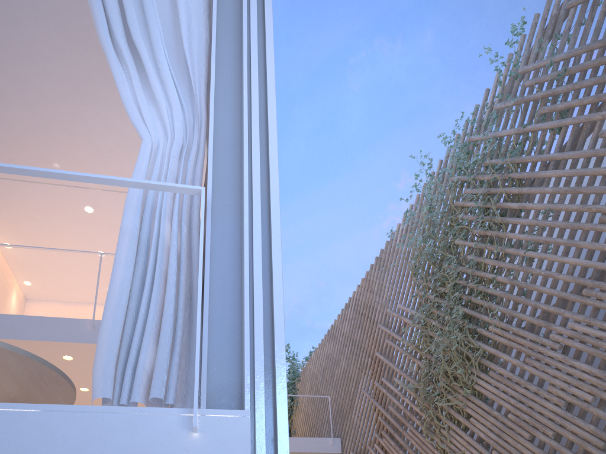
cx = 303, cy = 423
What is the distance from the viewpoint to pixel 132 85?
50.7 inches

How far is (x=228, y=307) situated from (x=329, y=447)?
4122mm

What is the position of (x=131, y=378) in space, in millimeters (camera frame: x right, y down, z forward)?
(-352, -90, 998)

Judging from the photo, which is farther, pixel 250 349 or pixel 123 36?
pixel 123 36

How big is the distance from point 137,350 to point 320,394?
499cm

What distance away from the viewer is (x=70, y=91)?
2.64 meters

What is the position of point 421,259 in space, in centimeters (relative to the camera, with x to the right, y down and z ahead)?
(90, -124, 370)

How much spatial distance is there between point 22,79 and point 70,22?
446 mm

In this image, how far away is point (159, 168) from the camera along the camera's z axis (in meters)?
1.21

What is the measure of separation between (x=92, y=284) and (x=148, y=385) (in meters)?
3.69

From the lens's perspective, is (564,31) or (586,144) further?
(586,144)

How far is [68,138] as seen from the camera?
114 inches

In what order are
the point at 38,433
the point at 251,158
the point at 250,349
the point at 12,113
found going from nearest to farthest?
the point at 38,433, the point at 250,349, the point at 251,158, the point at 12,113

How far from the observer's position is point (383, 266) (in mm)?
4469

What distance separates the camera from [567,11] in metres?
2.67

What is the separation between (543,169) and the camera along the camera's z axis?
266 cm

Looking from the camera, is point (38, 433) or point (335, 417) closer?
point (38, 433)

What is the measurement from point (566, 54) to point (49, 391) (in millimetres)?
2911

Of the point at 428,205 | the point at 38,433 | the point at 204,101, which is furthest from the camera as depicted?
the point at 428,205

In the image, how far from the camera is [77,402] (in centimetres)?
362

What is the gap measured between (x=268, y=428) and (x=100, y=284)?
152 inches

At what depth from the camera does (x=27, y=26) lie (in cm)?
235

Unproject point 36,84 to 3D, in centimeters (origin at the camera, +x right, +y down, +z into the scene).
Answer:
(-142, -181, 260)
